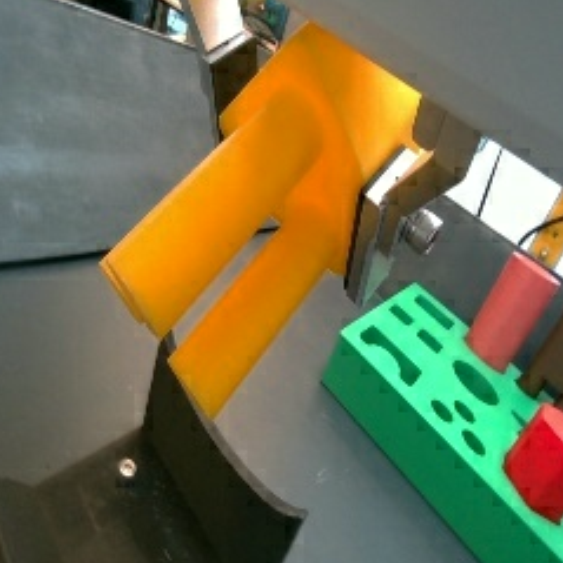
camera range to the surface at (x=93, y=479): 21.9 cm.
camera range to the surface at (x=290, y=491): 28.0 cm.
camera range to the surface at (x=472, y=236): 51.4 cm.
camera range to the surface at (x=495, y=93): 6.3 cm.
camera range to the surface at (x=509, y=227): 65.7 cm.
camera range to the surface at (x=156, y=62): 46.1 cm.
